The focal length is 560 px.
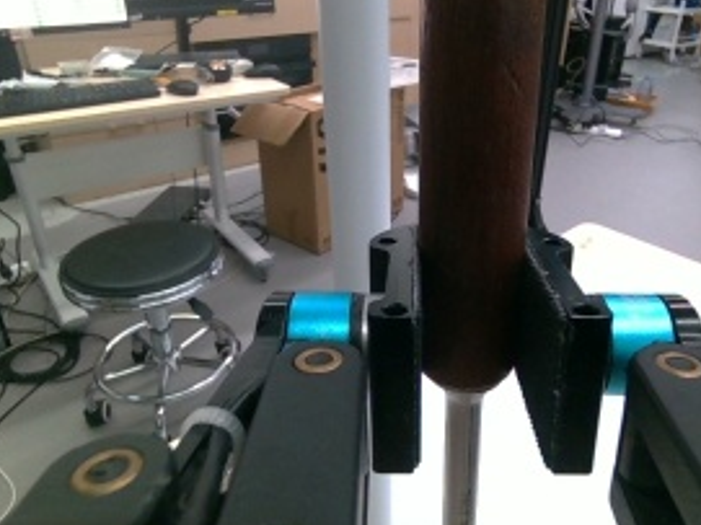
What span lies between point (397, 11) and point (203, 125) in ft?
5.021

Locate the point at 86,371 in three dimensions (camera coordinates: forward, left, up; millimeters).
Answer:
(1573, 692, -287)

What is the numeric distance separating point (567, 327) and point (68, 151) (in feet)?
6.571

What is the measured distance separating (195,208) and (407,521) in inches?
81.45

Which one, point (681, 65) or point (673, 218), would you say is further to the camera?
point (681, 65)

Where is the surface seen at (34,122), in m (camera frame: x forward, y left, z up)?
(1.356, 0.716, 0.321)

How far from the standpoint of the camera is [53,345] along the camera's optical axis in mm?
1658

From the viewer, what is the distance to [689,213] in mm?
2366

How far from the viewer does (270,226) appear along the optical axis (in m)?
2.210

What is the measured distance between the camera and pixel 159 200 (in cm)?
246.5

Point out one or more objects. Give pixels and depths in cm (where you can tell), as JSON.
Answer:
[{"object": "brown handle", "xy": [485, 159], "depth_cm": 8.4}, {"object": "thin metal shaft", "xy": [459, 474]}]

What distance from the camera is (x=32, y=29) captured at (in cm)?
150.4

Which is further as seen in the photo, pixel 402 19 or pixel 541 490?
pixel 402 19

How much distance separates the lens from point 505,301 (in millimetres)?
92

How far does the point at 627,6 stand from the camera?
13.269ft

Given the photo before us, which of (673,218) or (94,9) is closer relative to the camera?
(94,9)

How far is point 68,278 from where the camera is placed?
3.851 feet

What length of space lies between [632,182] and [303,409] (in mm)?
3013
